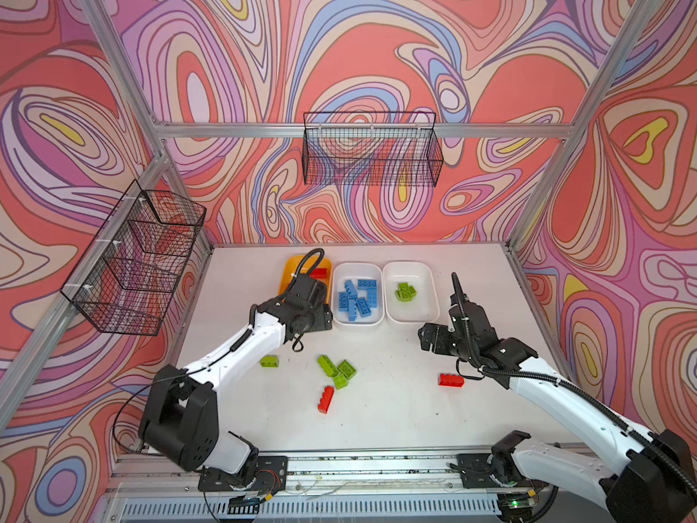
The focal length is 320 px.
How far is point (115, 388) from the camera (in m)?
0.78
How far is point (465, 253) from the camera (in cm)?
127.4
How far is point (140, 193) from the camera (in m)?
0.82
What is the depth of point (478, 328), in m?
0.62
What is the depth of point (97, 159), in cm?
73.1
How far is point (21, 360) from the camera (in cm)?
53.6
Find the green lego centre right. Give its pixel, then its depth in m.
(407, 297), 1.038 m
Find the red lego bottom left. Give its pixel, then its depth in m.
(326, 397), 0.845 m
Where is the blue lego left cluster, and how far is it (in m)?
(343, 298), 1.051 m
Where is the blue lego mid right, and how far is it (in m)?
(362, 284), 1.088 m
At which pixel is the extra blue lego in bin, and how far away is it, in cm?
(373, 293), 107.8 cm
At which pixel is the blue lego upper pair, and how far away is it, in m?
(351, 293), 1.064 m
